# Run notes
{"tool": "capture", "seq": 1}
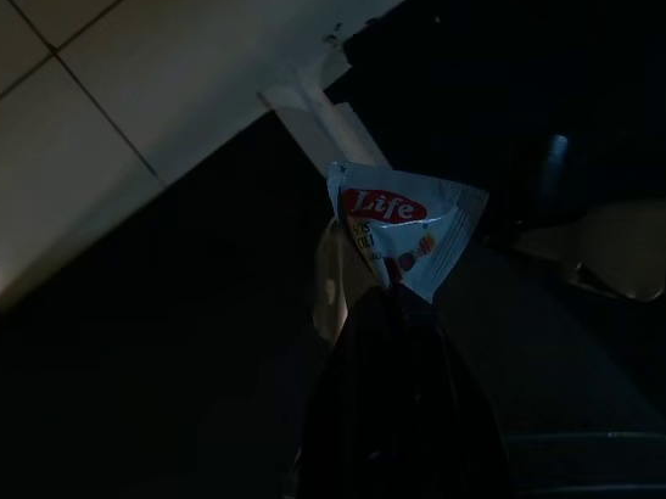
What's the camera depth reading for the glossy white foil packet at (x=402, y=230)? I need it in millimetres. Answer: Roughly 118 millimetres.
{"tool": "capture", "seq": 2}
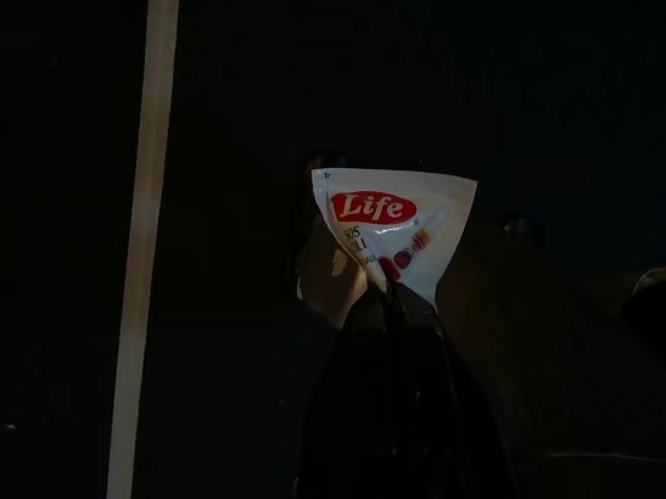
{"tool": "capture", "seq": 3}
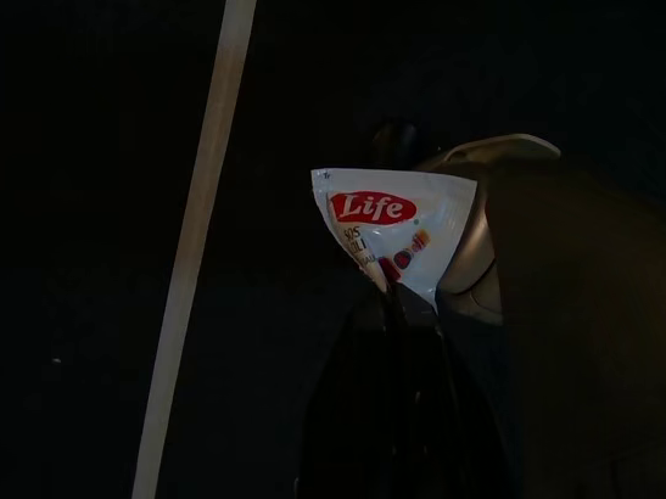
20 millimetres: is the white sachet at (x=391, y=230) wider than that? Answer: Yep.
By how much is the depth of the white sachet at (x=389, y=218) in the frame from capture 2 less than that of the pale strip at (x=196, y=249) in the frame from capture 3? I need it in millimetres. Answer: 524 millimetres.
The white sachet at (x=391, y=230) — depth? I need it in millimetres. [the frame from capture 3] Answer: Roughly 113 millimetres.
